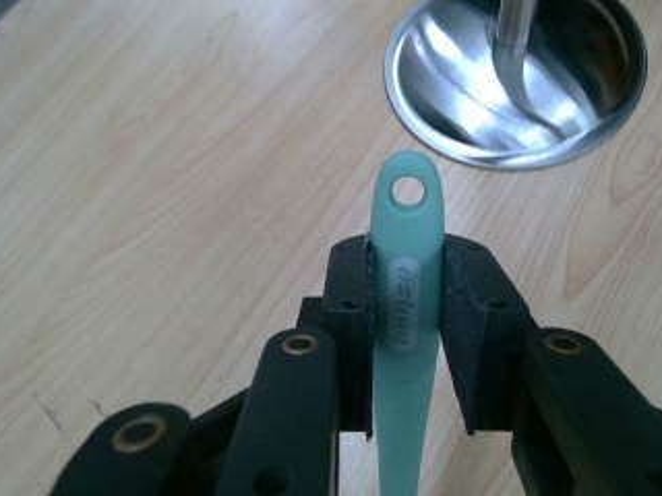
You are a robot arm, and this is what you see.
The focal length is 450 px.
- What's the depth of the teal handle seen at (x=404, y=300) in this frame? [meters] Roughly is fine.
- 0.10 meters.
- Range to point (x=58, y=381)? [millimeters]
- 258 millimeters.
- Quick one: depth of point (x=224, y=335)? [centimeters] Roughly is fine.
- 24 centimeters.
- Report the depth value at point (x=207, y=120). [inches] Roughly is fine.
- 12 inches.
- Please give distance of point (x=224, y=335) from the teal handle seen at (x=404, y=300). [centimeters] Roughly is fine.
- 16 centimeters.
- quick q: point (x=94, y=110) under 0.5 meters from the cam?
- Yes.
